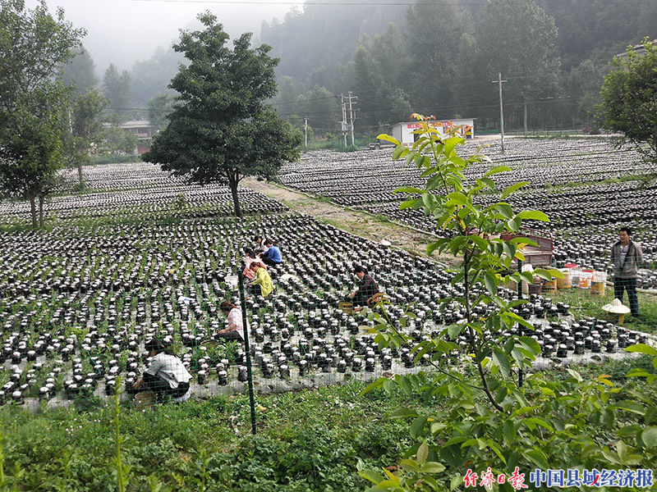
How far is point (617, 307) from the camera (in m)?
7.629
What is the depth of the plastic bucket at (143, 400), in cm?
580.9
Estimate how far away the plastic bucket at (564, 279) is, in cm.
952.3
